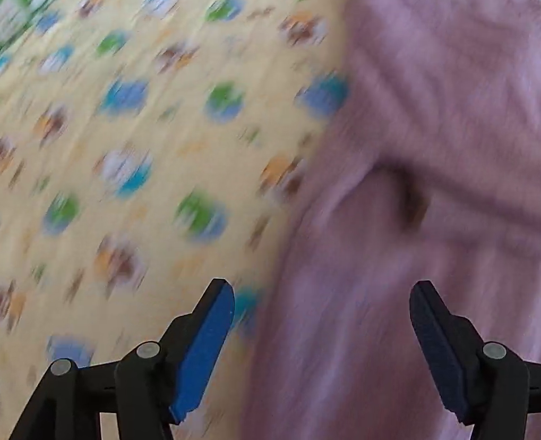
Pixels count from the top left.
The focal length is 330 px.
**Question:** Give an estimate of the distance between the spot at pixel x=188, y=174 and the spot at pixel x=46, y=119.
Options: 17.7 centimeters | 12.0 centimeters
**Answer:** 12.0 centimeters

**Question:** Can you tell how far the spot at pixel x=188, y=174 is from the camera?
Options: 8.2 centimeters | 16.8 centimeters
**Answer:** 16.8 centimeters

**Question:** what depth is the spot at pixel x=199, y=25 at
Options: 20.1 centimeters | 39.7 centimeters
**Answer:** 20.1 centimeters

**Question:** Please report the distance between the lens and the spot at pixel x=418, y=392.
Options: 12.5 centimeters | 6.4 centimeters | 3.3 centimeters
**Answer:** 12.5 centimeters

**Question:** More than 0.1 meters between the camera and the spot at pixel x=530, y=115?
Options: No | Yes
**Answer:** Yes

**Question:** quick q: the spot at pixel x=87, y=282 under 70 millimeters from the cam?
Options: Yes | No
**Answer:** No

